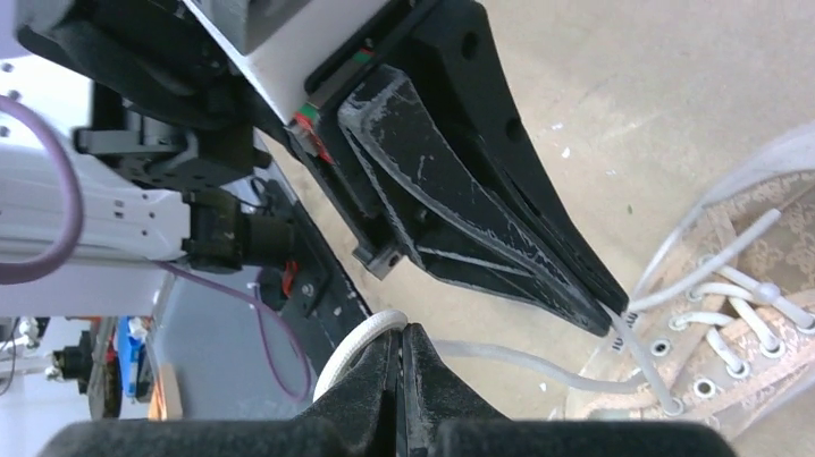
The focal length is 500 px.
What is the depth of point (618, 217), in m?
0.313
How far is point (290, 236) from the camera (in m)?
0.591
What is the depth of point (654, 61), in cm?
29.9
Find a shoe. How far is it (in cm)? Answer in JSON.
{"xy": [749, 318], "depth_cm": 21.0}
